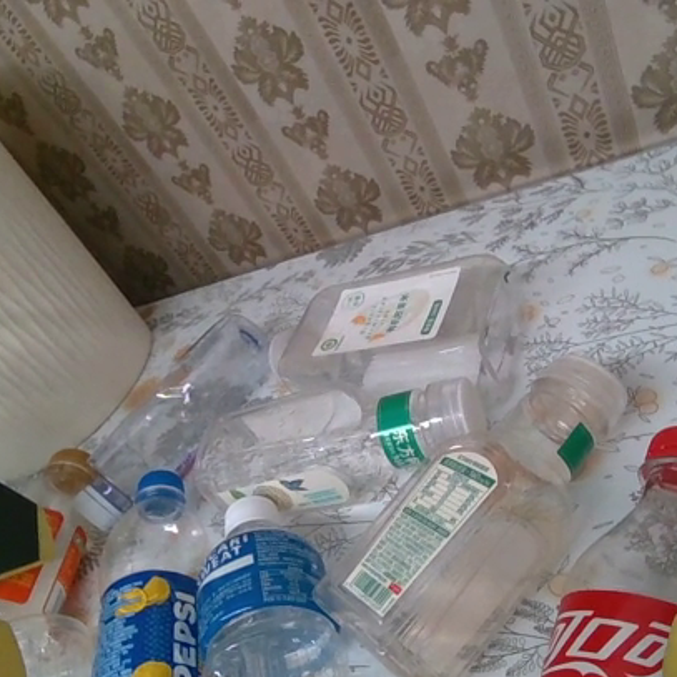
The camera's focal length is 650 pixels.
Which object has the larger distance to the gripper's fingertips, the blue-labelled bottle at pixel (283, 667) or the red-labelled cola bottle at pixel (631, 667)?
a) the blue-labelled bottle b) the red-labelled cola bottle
a) the blue-labelled bottle
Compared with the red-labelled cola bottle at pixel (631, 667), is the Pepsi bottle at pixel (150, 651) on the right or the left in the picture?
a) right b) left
b) left
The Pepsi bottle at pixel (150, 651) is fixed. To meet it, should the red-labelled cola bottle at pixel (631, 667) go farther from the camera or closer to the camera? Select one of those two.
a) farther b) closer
a) farther
